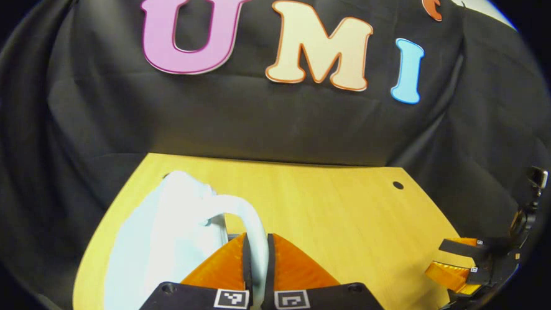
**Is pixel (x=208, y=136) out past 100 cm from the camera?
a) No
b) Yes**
a) No

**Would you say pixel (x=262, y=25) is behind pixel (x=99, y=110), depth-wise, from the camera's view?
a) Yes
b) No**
b) No

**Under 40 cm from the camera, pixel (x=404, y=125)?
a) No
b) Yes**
a) No

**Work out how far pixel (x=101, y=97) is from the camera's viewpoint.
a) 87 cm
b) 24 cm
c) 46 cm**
c) 46 cm

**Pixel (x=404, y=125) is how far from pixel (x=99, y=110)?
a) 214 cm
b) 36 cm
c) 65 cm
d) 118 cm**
d) 118 cm

